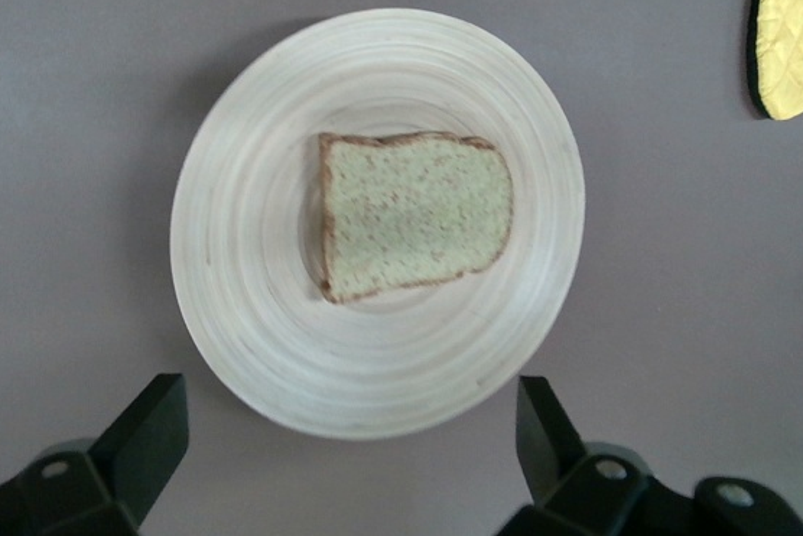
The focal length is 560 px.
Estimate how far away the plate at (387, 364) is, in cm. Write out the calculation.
Physical size ≈ 30.2 cm
Edge pixels: (377, 10), (377, 437)
Size in pixels = 437 − 10 = 427 px
Depth = focal length × physical size ÷ size in pixels = 560 × 30.2 ÷ 427 = 39.6 cm
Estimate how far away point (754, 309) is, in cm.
60.5
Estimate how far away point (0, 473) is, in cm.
35.1
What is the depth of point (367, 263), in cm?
39.0
